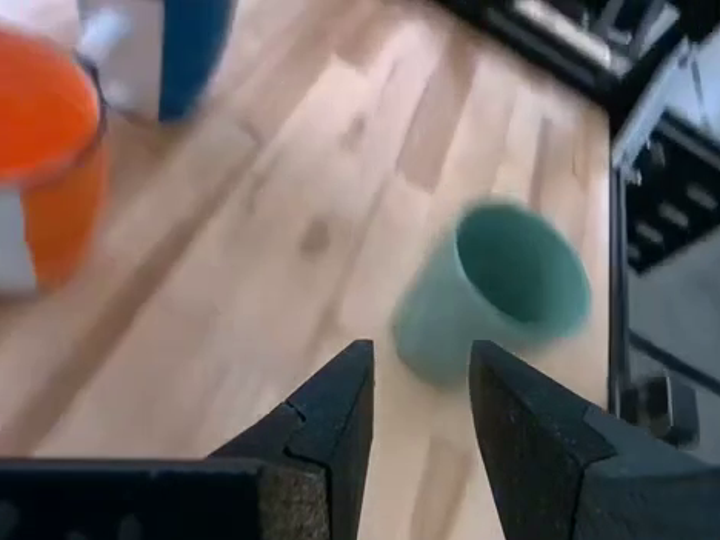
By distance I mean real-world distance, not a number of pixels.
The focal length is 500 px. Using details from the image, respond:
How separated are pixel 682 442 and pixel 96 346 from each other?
1.163 ft

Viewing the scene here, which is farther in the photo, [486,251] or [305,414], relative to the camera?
[486,251]

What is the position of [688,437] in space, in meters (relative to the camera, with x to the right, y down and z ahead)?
(0.213, 0.109, 0.309)

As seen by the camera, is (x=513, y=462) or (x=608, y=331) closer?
(x=513, y=462)

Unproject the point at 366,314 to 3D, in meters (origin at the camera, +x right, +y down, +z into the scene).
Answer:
(0.005, 0.030, 0.329)

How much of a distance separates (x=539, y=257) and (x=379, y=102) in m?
0.23

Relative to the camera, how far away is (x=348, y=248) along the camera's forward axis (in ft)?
1.16

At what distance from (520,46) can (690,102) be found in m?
3.46

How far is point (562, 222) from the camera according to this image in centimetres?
46.5

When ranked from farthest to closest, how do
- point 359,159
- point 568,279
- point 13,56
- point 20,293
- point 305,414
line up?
point 359,159, point 568,279, point 20,293, point 13,56, point 305,414

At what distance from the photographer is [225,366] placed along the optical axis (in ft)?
0.91

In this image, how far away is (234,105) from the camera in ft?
1.26

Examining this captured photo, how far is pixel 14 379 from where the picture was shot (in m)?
0.24

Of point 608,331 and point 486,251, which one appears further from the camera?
point 608,331

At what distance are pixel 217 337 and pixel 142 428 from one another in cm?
6.1

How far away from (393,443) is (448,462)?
3.7cm

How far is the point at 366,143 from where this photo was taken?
16.45 inches

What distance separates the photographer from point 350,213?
0.37 m

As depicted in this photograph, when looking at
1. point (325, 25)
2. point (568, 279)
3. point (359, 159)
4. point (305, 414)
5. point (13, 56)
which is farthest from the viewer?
point (325, 25)

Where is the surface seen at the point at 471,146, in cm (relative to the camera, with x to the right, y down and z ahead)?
(10.7, -11.7, 47.2)

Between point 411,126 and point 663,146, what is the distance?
387mm

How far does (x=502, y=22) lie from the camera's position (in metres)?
0.59

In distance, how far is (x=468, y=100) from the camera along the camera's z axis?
0.51 metres
